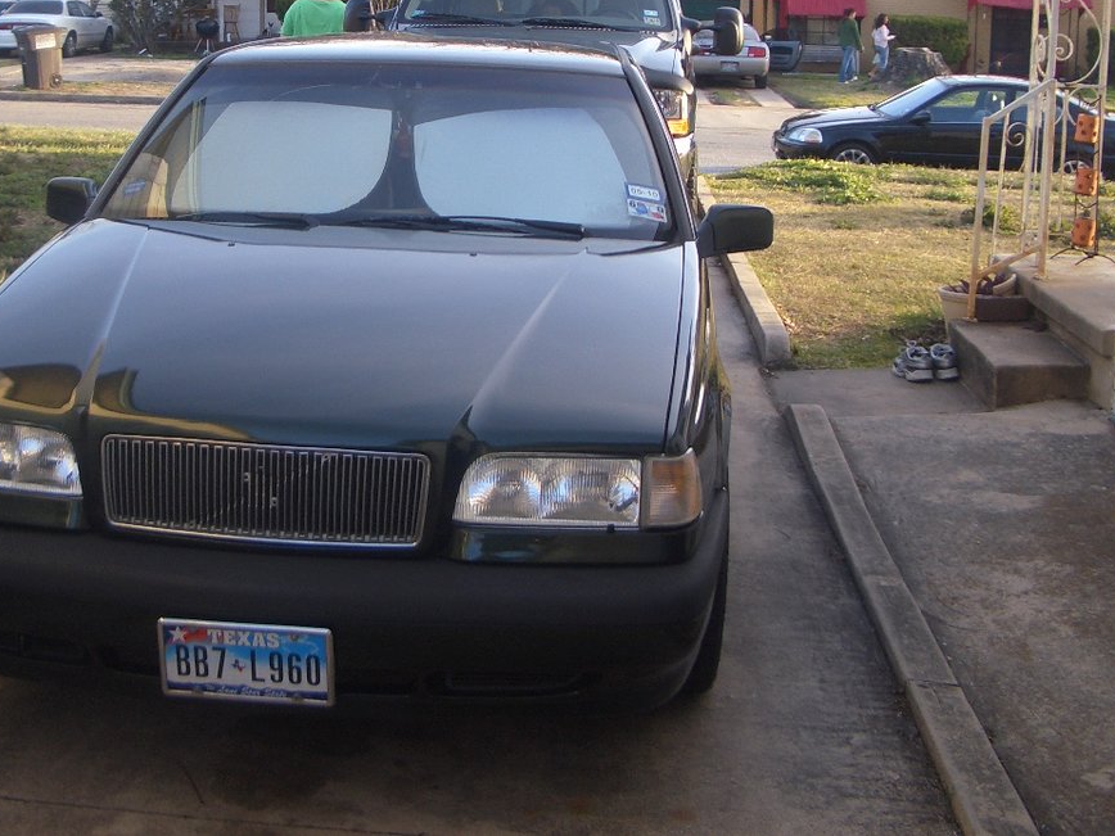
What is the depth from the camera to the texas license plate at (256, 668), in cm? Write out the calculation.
Opposite edges: (159, 657), (333, 668)
Physical size across the line of sight ≈ 30.7 cm
Size in the image = √((333 − 159)² + (668 − 657)²) = 174 px
Focal length ≈ 1560 px
Depth = focal length × physical size / size in the image = 1560 × 30.7 / 174 = 275.2 cm
